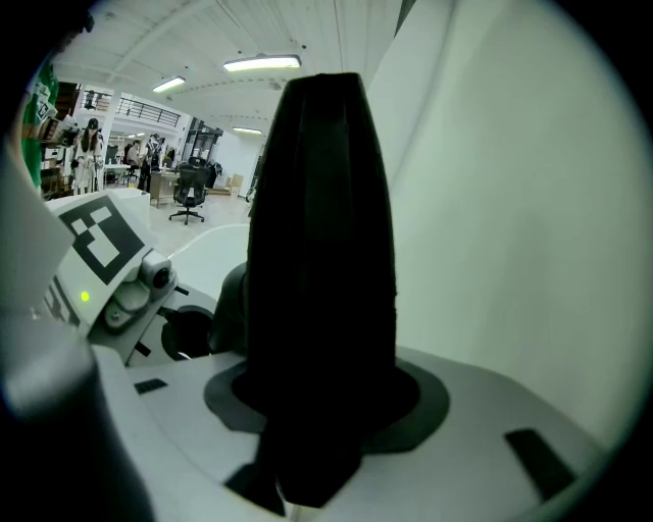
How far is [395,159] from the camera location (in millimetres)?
358

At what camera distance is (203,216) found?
9.262 feet

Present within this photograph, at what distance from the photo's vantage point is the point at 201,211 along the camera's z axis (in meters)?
2.99

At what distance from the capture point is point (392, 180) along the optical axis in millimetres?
377

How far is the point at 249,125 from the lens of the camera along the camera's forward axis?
156.32 inches

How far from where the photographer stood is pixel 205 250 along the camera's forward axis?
0.81m

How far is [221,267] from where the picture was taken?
0.88 meters
